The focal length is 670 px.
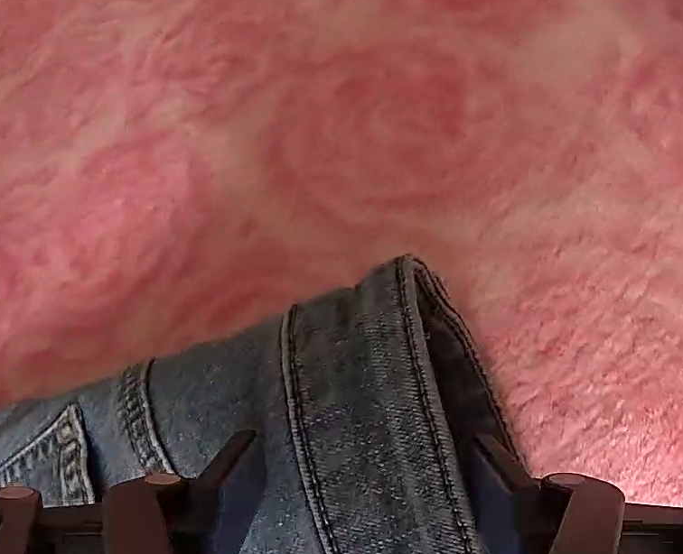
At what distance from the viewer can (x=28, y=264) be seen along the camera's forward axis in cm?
34.3

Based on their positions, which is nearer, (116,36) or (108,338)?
(108,338)

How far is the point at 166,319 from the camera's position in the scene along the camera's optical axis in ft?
0.948

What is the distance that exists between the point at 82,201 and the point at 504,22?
0.239 m

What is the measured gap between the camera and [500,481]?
10.6 centimetres

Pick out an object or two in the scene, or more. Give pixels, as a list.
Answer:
- jeans (355, 402)

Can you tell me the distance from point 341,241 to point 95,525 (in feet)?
0.646

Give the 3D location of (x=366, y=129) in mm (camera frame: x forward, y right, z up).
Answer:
(300, 11, 66)

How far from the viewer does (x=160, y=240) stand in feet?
1.028

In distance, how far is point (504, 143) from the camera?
268mm

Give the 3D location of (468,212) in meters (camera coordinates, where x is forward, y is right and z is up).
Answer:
(0.258, 0.049, 0.025)

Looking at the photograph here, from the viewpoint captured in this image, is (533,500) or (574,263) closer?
(533,500)

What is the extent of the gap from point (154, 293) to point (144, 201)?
58 mm

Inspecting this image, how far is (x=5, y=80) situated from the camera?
0.460 meters

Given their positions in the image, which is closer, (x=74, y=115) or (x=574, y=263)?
(x=574, y=263)

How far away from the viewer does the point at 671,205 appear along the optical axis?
8.89 inches

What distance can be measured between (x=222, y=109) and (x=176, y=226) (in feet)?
0.236

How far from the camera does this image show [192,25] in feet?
1.293
